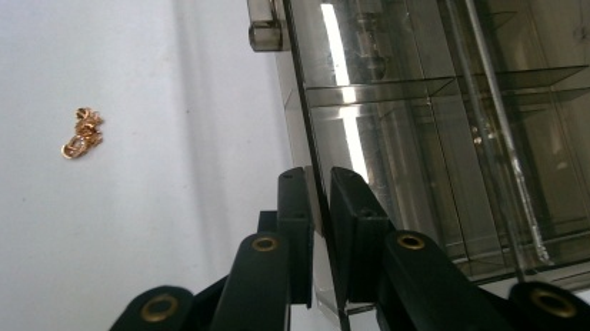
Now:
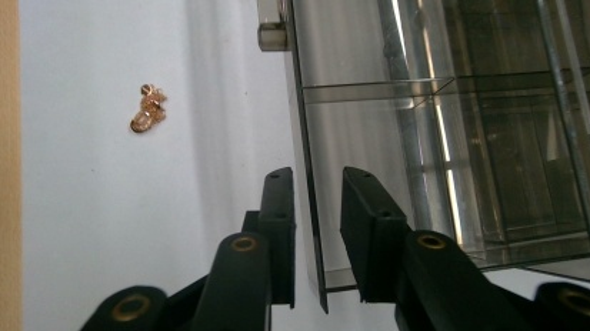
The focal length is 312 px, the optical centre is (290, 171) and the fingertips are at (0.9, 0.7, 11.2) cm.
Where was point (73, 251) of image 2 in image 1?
[1, 287]
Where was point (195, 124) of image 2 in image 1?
[133, 146]
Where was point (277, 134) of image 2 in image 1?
[221, 152]
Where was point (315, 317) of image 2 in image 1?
out of view
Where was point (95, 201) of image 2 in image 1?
[26, 232]
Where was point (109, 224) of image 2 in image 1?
[41, 255]
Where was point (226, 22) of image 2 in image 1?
[166, 40]
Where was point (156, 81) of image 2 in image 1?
[92, 104]
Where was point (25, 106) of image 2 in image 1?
out of view
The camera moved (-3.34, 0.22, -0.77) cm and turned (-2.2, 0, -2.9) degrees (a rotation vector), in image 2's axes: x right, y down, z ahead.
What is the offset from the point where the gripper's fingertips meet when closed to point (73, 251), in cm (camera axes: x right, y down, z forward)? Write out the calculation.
In image 1: (1, 287)
Lens distortion: small
With the camera's turn undone = (1, 287) rotated by (2.2, 0, 2.9) degrees = (-1, 259)
Shift in x = -1 - 73 = -74 px
Pixels from centre = -1 - 290 = -291 px
Depth = (focal length * move right - pixels from centre * move ahead) / shift = (312 * (-3.34) - (-291) * (-0.77)) / (-74) = (-1042.08 - 224.07) / (-74) = -1266.15 / (-74) = 17.1 cm
Right of the camera ≈ -12.1 cm
Down from the camera ≈ 4.5 cm
From the fingertips = (right, down, depth) - fingertips = (-12.1, 4.5, 17.1) - (0.9, 0.7, 11.2) = (-13.0, 3.8, 5.9) cm
Between the fingers? no
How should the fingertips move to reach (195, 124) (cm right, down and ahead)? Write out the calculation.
In image 1: (133, 146)
Lens distortion: small
With the camera's turn undone = (133, 146) rotated by (2.2, 0, 2.9) degrees = (134, 126)
Shift in x = 134 - 195 = -61 px
Pixels from centre = 134 - 290 = -156 px
Depth = (focal length * move right - pixels from centre * move ahead) / shift = (312 * (-3.34) - (-156) * (-0.77)) / (-61) = (-1042.08 - 120.12) / (-61) = -1162.2 / (-61) = 19.1 cm
Right of the camera = (x - centre x) * depth / focal length = (195 - 290) * 19.1 / 312 = -5.8 cm
Down from the camera = (y - centre y) * depth / focal length = (124 - 171) * 19.1 / 312 = -2.9 cm
From the fingertips = (right, down, depth) - fingertips = (-5.8, -2.9, 19.1) - (0.9, 0.7, 11.2) = (-6.7, -3.6, 7.9) cm
Between the fingers? no
